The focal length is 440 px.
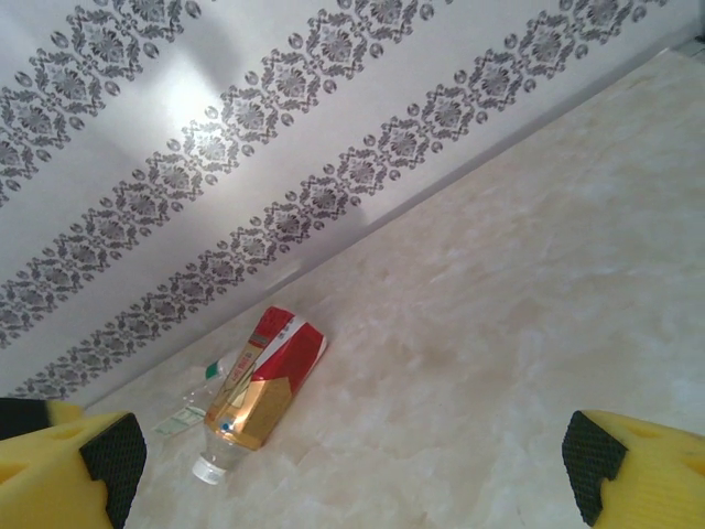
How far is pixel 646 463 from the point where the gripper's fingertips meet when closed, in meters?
0.053

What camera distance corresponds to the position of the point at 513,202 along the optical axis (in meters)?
0.447

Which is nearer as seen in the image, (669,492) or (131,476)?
(669,492)

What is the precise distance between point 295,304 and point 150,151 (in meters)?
0.251

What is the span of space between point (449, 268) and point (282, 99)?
25.3cm

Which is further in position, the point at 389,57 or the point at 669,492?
the point at 389,57

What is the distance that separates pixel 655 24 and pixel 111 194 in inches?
24.87

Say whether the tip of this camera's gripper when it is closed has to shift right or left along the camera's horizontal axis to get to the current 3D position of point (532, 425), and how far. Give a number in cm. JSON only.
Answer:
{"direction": "right", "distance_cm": 12.6}

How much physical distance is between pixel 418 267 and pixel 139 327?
1.477ft

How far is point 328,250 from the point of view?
596 millimetres

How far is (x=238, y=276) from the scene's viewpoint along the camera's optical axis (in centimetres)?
61.5

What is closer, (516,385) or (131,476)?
(131,476)

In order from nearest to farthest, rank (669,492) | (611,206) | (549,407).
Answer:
(669,492), (549,407), (611,206)

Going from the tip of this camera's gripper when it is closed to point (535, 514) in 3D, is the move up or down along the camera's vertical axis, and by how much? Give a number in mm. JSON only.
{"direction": "down", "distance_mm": 120}

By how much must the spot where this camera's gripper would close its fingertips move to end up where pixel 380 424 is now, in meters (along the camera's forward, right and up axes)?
(0.288, 0.024, -0.102)

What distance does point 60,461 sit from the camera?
0.069m

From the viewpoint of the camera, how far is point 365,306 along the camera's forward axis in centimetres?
48.7

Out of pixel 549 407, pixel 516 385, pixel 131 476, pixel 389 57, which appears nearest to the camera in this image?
pixel 131 476

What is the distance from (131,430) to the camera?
0.293ft

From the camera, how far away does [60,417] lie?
26.2cm

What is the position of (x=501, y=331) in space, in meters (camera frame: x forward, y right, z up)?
(0.365, 0.126, -0.052)

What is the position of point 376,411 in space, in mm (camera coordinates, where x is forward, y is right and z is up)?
(392, 21, -129)

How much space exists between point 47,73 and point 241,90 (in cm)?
18.7

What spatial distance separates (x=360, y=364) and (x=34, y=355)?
0.566 m

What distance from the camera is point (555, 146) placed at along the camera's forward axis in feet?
1.506

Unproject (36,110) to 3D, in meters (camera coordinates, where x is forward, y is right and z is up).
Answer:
(0.446, -0.329, 0.165)

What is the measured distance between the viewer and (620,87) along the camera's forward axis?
45.3 centimetres
